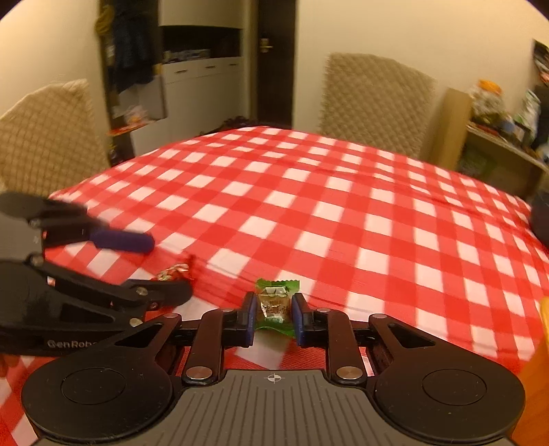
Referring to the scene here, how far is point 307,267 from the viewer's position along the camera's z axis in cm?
19.1

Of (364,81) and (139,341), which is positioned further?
(364,81)

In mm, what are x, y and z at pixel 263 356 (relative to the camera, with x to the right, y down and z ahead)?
(-6, 69, 136)

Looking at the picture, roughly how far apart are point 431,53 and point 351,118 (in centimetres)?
52.2

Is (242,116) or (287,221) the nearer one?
(287,221)

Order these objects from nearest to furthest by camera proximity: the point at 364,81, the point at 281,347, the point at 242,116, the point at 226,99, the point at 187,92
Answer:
the point at 281,347
the point at 364,81
the point at 187,92
the point at 226,99
the point at 242,116

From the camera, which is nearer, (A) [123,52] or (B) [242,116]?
(A) [123,52]

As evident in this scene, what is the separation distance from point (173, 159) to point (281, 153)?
0.524ft

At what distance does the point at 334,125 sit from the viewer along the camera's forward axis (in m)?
0.919

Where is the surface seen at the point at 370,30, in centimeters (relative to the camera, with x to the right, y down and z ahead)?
(42.6, -90.6, 78.8)

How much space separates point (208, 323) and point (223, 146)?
350 mm

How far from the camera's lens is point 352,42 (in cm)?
86.0

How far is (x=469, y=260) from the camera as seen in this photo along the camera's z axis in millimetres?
196

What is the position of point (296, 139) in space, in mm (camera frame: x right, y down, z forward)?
(39, -167, 416)

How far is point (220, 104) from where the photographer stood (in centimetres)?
239.7

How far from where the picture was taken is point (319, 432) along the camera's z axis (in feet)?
0.126

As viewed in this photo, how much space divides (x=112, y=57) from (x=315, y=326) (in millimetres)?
2271

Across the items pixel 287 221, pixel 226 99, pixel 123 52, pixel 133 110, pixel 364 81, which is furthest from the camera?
pixel 226 99

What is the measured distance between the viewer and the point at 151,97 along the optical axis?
1727 millimetres

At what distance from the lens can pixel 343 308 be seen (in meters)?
0.164

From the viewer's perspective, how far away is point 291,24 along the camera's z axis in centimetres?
206.1

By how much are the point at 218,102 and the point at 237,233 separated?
2612 millimetres
